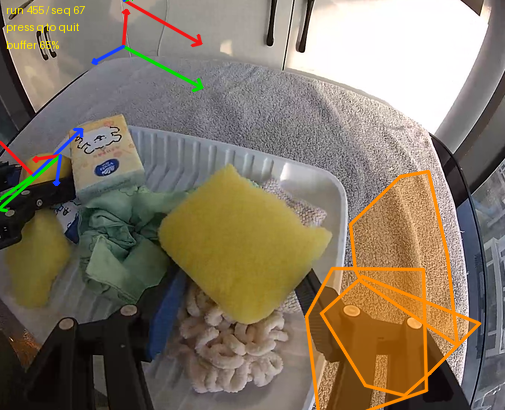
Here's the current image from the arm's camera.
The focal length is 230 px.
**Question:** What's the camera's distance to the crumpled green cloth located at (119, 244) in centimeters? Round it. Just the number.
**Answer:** 12

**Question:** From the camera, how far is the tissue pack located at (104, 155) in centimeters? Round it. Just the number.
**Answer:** 13

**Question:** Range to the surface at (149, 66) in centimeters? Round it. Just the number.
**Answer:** 32

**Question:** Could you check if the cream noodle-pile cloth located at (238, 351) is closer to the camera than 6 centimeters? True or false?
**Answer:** false

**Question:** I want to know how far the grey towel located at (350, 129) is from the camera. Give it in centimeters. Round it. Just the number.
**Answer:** 26

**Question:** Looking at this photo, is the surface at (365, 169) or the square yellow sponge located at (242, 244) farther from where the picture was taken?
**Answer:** surface at (365, 169)

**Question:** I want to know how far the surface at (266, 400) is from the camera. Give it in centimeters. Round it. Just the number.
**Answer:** 10

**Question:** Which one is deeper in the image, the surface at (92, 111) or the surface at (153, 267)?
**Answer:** surface at (92, 111)

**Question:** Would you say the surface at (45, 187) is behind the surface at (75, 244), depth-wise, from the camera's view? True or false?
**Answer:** false

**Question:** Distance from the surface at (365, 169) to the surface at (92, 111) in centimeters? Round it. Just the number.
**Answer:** 36

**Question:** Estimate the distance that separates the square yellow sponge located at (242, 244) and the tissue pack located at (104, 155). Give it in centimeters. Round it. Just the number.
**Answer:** 12

